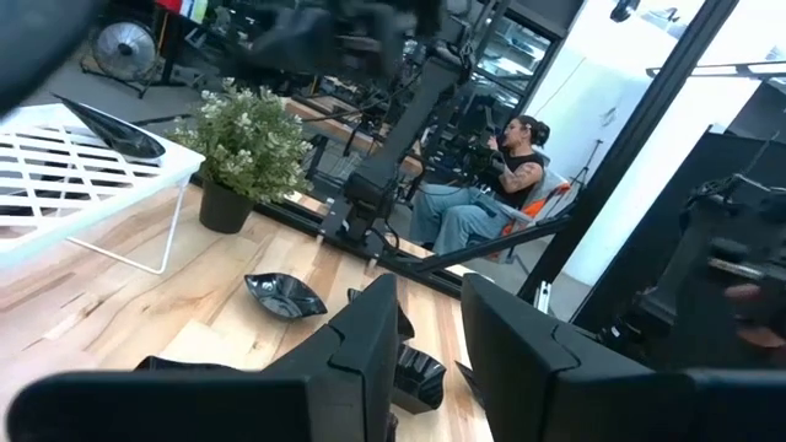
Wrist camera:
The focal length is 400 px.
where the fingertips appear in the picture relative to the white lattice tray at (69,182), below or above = below
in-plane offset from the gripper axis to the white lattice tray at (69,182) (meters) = left by 0.275, then down by 0.021
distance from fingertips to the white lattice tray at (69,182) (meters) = 0.348
